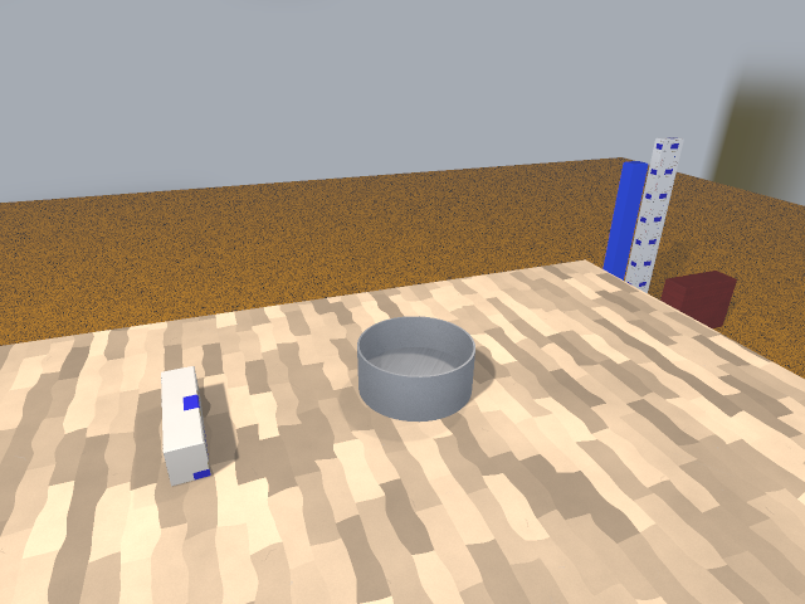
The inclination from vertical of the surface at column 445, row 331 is 0 deg.
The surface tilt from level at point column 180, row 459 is 90 deg.
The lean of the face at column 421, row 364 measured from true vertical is 90 deg.
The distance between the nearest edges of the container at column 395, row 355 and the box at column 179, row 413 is 0.104 metres.
